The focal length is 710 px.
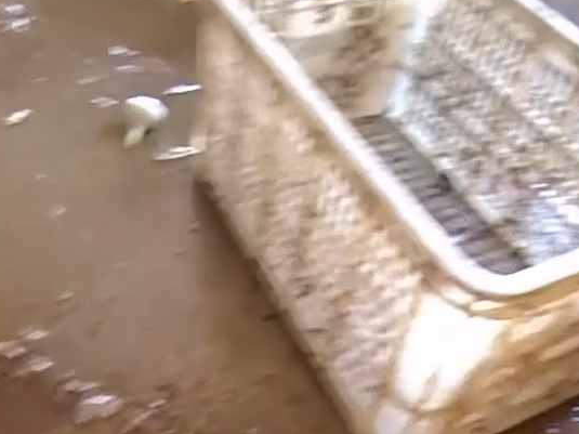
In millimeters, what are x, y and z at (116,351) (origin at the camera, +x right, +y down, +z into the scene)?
(-193, 149, 795)

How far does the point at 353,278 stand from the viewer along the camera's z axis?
0.665m

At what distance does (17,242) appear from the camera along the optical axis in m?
0.864

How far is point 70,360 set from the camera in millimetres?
770

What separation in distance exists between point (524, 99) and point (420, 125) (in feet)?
0.684

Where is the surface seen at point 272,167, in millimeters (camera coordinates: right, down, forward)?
(-19, -53, 756)

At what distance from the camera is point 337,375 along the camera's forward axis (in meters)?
0.746

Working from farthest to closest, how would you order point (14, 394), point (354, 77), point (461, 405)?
1. point (354, 77)
2. point (14, 394)
3. point (461, 405)

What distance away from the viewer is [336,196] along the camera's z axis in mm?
660

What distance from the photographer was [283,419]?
734 mm

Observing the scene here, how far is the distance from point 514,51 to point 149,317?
0.537 m

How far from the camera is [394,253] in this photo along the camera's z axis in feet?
1.970

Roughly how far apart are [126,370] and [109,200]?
260 mm

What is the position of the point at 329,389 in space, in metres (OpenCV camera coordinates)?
(0.041, 0.179, 0.752)

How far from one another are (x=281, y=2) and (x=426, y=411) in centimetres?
51.9

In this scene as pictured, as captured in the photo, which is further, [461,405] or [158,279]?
[158,279]

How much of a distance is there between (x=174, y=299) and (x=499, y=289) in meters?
0.431

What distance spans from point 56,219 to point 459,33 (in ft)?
1.881

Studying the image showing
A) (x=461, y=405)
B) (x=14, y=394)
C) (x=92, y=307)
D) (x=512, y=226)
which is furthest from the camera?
(x=512, y=226)

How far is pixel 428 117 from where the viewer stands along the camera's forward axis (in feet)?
3.407

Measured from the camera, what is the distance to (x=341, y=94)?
41.39 inches

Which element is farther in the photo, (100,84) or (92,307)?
(100,84)

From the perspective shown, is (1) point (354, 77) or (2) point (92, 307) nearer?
(2) point (92, 307)
